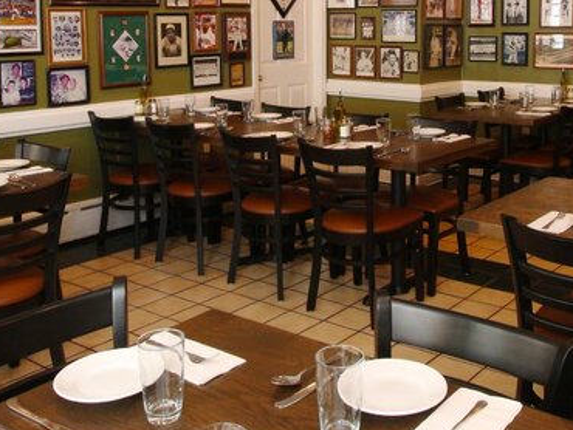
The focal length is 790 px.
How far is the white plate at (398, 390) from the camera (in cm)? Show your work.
Endpoints: (359, 387), (448, 387)
Actual span ~ 17.3 cm
Span in pixels = 448 - 359 = 89 px
Depth = focal length * actual span / span in pixels = 790 * 17.3 / 89 = 153.6 cm
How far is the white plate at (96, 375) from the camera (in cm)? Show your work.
Endpoints: (51, 385), (140, 373)
Actual span ~ 17.9 cm
Span in pixels = sqrt((140 - 51)**2 + (385 - 373)**2) = 90 px
Depth = focal length * actual span / span in pixels = 790 * 17.9 / 90 = 157.1 cm
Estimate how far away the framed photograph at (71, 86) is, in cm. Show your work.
Endpoints: (47, 86), (89, 86)
Actual span ~ 29.5 cm
Span in pixels = 89 - 47 = 42 px
Depth = focal length * actual span / span in pixels = 790 * 29.5 / 42 = 554.9 cm
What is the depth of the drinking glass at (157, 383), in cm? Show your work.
Endpoints: (159, 328), (164, 426)
Actual span ~ 18.0 cm
Span in pixels = sqrt((164 - 159)**2 + (426 - 328)**2) = 98 px
Depth = focal length * actual span / span in pixels = 790 * 18.0 / 98 = 145.1 cm
